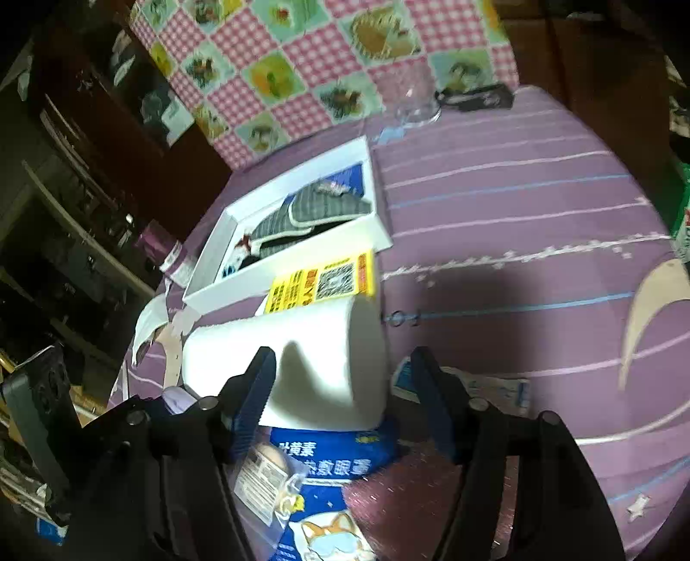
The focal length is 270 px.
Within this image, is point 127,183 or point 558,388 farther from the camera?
point 127,183

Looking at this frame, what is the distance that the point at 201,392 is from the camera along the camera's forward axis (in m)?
0.162

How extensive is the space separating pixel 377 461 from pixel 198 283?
1.040ft

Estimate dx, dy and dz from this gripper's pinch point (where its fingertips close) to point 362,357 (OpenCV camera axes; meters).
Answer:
(0.010, 0.002, 0.009)

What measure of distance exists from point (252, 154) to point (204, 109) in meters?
0.196

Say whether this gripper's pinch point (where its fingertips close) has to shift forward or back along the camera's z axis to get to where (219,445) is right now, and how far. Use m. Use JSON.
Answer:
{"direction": "back", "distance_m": 0.068}

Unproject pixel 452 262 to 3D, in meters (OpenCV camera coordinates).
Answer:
(0.085, -0.017, 0.191)

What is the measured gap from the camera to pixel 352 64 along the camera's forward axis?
378 millimetres

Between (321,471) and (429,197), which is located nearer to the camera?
(321,471)

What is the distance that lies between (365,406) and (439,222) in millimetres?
168

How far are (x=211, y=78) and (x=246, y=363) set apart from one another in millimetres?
642

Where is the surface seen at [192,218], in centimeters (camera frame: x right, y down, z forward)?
(-62.7, -27.6, 96.3)

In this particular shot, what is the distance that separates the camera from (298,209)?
0.247 metres

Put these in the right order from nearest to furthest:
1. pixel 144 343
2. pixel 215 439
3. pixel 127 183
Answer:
pixel 215 439 < pixel 144 343 < pixel 127 183

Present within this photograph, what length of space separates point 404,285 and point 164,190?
108.4cm

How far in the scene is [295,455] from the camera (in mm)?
153

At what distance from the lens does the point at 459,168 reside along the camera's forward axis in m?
0.251

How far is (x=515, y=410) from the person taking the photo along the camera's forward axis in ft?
0.365

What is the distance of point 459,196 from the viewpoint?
0.746 ft

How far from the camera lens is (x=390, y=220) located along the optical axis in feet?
0.834

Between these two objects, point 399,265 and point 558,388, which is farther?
point 399,265

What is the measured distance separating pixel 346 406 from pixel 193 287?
0.954 feet

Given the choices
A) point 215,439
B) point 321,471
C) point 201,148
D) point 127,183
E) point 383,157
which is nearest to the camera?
point 215,439

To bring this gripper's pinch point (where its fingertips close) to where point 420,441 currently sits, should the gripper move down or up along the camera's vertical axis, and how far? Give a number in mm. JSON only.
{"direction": "down", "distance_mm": 54}

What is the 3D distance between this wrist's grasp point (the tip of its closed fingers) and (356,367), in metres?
0.008

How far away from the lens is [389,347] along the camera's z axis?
0.579ft

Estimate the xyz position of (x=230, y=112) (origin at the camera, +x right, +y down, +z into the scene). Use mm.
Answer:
(-278, -428, 519)
